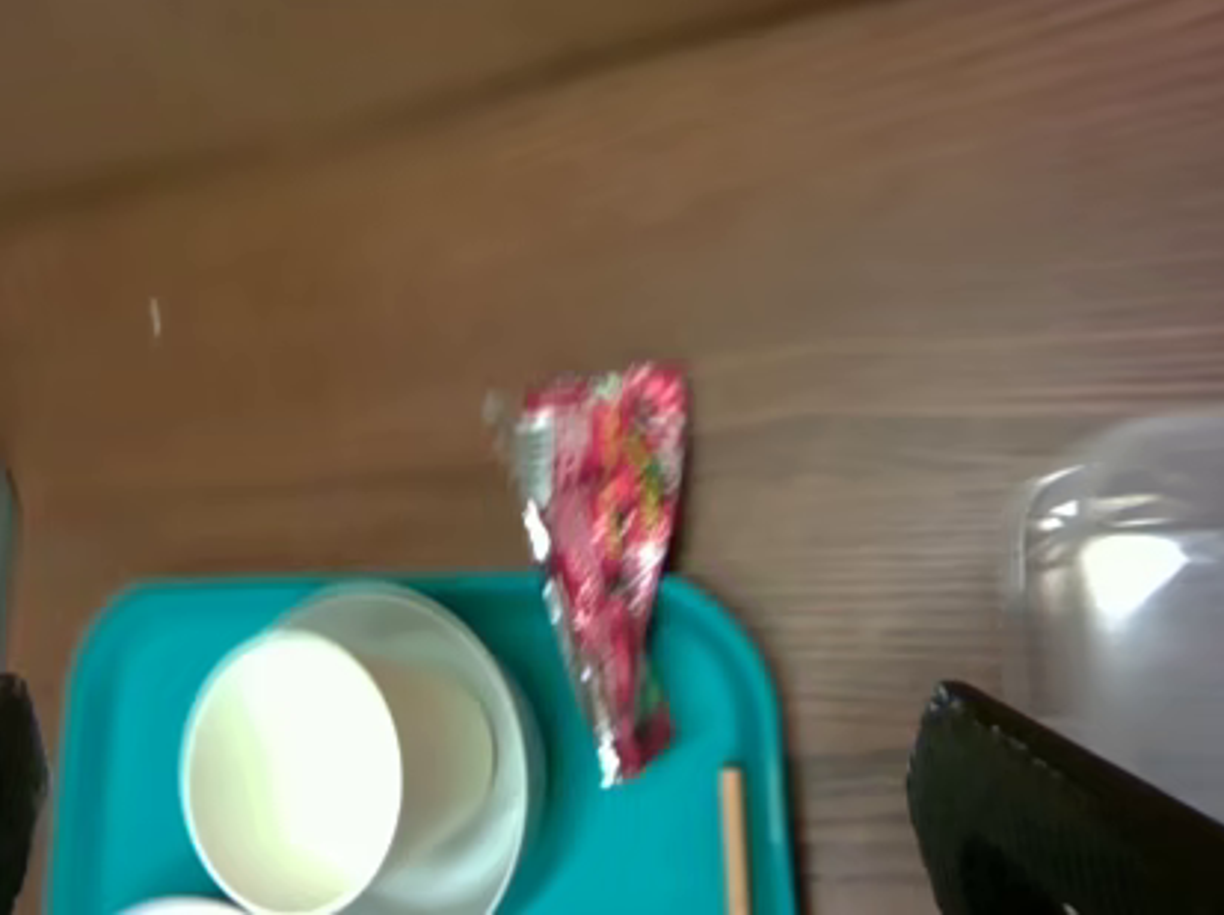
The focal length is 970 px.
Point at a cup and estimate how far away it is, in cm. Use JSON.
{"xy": [339, 741], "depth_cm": 26.7}
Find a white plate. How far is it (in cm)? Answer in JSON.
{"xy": [371, 617], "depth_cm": 31.5}
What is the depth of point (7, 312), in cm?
52.9
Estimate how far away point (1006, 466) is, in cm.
29.2
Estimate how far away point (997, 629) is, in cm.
28.1
